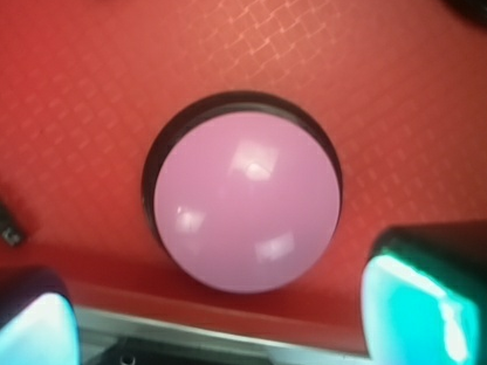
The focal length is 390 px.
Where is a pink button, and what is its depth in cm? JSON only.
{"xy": [248, 186], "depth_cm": 14.2}
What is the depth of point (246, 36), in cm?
17.1
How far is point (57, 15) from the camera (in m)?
0.168
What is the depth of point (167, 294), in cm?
17.2
